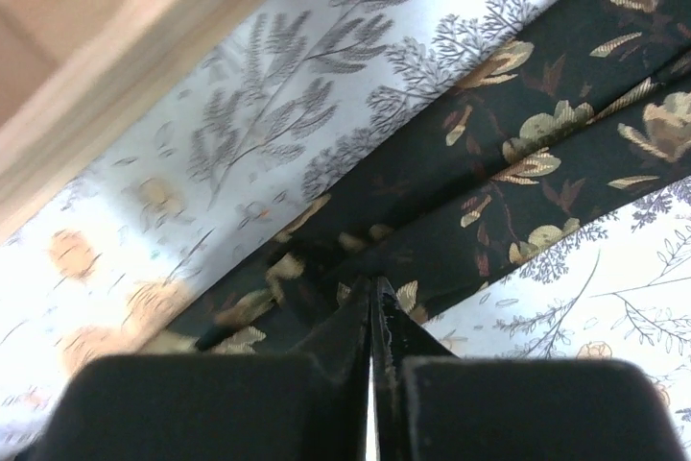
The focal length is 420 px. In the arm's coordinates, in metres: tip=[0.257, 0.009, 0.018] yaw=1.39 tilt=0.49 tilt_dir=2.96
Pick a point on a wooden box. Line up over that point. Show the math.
Wooden box: pixel (76, 61)
Going straight down, the gripper lands at: (373, 266)
Error right in the image ≈ -0.063 m
Error up in the image ≈ 0.075 m
Image right, in the arm's axes = (cos(yaw), sin(yaw)) = (cos(1.39), sin(1.39)) = (0.180, 0.984)
Image up, in the arm's axes = (-sin(yaw), cos(yaw)) = (-0.984, 0.180)
Move = error right × image right + error up × image up = -0.063 × (0.180, 0.984) + 0.075 × (-0.984, 0.180) = (-0.085, -0.048) m
New position = tip + move = (0.257, 0.009) + (-0.085, -0.048) = (0.172, -0.039) m
Length of the move = √((-0.085)² + (-0.048)²) = 0.098 m
Lined up before the move (within 0.02 m)? 0.098 ≥ 0.02, so no
